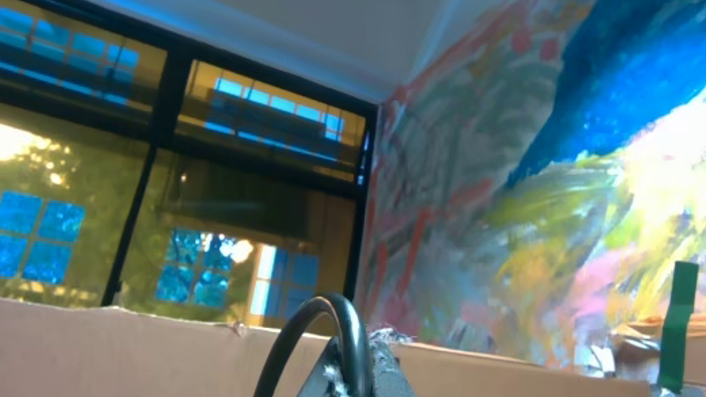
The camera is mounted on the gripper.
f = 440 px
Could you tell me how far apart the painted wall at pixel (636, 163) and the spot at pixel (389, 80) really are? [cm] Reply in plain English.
The distance of the painted wall at pixel (636, 163) from the spot at pixel (389, 80) is about 155.9 cm.

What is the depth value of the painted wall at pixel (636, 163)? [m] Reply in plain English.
The painted wall at pixel (636, 163) has a depth from the camera of 1.077 m.

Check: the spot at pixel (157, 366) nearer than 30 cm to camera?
no

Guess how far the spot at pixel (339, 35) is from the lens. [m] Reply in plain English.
From where the picture was taken, the spot at pixel (339, 35) is about 2.211 m away.

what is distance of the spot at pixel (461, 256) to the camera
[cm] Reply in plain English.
The spot at pixel (461, 256) sits 161.9 cm from the camera.

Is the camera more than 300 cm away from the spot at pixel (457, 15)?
no

